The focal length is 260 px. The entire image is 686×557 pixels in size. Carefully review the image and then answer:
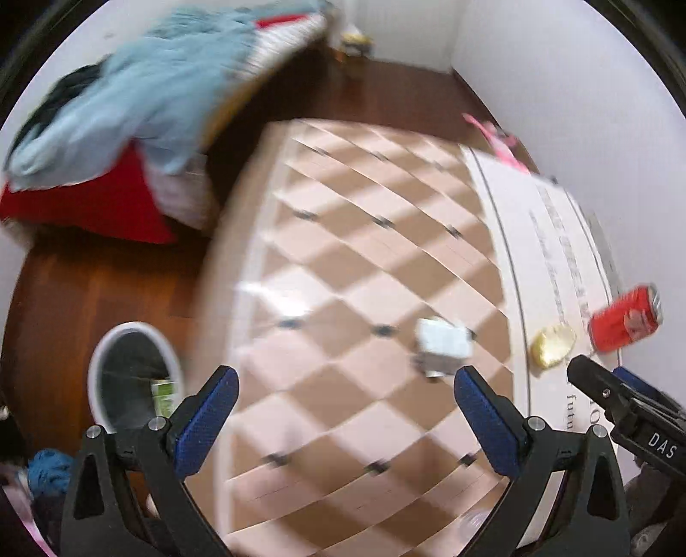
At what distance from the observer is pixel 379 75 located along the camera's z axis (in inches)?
56.49

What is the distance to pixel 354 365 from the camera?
21.3 centimetres

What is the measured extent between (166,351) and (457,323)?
415mm

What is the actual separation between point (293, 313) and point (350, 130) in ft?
0.976

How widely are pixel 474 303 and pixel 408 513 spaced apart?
210 millimetres

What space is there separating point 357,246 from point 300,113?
1.204 m

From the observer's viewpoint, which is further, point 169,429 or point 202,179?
point 202,179

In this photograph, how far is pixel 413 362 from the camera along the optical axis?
217 mm

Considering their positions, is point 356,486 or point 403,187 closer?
point 356,486

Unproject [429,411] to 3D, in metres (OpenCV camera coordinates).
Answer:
(0.071, 0.103, 0.199)

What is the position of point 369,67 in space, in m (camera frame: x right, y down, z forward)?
(0.184, -1.752, 1.505)

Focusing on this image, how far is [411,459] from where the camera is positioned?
0.182m

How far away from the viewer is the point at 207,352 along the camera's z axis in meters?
0.204

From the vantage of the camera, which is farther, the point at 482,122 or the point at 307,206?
the point at 482,122

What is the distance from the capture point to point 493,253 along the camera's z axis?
27.2cm

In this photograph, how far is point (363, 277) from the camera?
246 millimetres

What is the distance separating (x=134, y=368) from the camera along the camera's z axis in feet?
1.387

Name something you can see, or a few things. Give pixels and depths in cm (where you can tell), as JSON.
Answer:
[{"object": "red soda can", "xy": [625, 318]}, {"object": "green carton", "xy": [165, 392], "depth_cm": 41.6}, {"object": "yellow crumpled scrap", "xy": [552, 344], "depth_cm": 22.0}, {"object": "light blue blanket", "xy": [142, 94]}, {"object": "white trash bin", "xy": [133, 377], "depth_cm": 42.3}, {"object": "whitish crumpled wrapper", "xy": [442, 346], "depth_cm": 19.2}]
